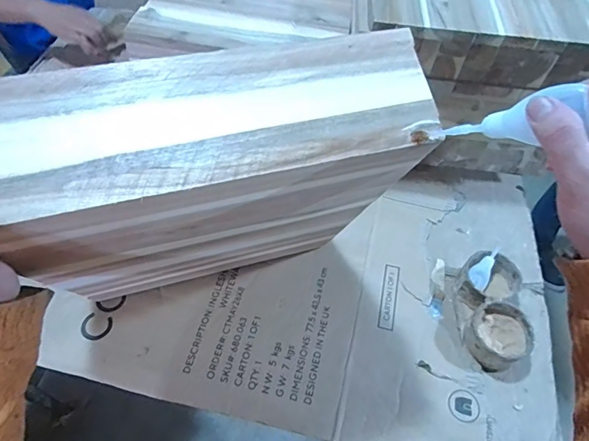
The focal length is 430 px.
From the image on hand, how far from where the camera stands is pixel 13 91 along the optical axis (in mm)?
278

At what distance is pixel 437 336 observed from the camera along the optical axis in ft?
2.041

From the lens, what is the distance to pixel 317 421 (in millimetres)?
551

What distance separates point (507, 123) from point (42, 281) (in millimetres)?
415

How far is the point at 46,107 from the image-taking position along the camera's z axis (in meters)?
0.281

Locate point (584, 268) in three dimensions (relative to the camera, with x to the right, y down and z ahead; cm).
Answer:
(16.6, 2.8, 24.8)

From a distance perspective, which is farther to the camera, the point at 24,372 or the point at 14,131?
the point at 24,372

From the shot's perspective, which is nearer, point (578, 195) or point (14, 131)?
point (578, 195)

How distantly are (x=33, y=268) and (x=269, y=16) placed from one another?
1.890 feet

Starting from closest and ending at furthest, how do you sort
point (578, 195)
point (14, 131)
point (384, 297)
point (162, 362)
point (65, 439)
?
point (578, 195)
point (14, 131)
point (162, 362)
point (384, 297)
point (65, 439)

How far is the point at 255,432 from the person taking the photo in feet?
4.210

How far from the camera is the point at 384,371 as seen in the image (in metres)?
0.591

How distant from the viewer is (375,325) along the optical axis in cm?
62.6

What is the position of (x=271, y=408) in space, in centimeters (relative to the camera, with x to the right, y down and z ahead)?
(-2.9, 24.3, 55.8)

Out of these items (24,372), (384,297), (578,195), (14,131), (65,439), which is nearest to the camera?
(578,195)

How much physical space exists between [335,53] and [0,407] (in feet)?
1.210

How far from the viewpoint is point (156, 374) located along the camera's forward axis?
1.883 ft

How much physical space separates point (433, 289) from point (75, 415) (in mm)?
1091

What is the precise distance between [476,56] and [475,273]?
0.311 metres

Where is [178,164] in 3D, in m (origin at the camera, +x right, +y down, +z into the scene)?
(-0.077, -0.037, 0.287)

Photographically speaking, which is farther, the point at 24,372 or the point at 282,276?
the point at 282,276

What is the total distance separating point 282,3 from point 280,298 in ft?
1.686

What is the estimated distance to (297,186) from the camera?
34.5cm
